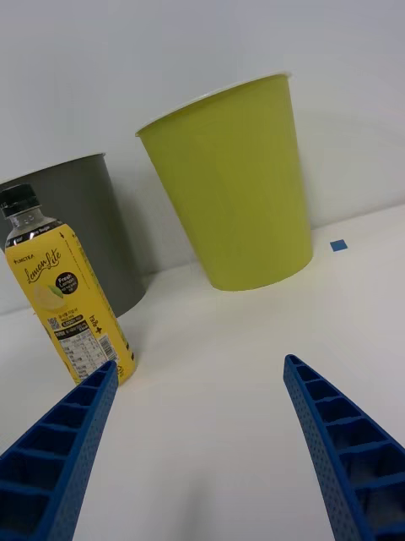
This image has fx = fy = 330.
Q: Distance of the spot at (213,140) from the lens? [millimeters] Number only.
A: 361
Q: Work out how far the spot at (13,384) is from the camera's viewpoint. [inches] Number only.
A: 16.4
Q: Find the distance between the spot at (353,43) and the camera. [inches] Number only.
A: 18.2
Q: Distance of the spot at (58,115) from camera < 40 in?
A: yes
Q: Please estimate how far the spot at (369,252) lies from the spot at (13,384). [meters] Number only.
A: 0.484
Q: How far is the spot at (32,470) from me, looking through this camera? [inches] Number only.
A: 3.8
